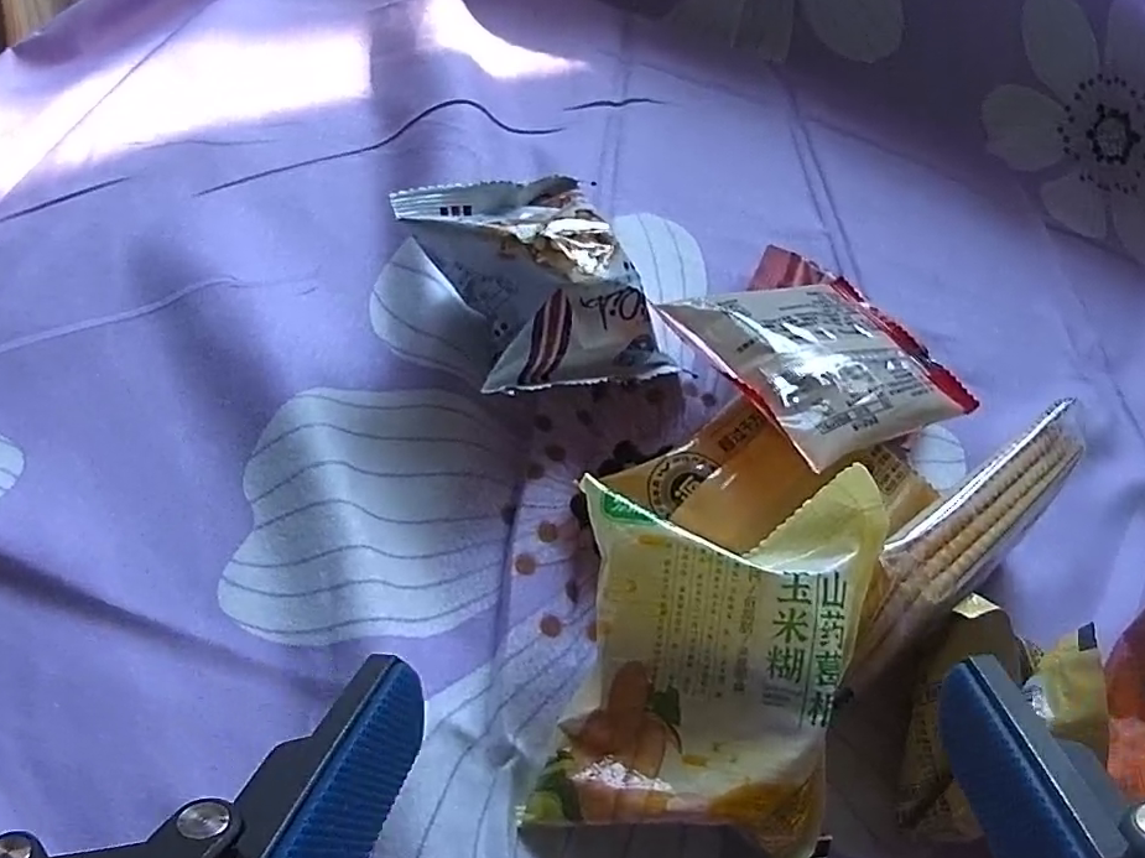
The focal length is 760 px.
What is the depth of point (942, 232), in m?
0.372
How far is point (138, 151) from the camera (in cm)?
21.9
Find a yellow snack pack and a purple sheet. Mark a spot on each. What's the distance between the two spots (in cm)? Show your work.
Yellow snack pack: pixel (699, 715), depth ≈ 15.6 cm
Purple sheet: pixel (135, 441), depth ≈ 16.8 cm
Gap in the image plane ≈ 16.2 cm
Depth gap = 16.8 − 15.6 = 1.2 cm
Straight-line distance = √(gap in the image plane² + depth gap²) = √(16.2² + 1.2²) = 16.2 cm
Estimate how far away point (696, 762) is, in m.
0.151
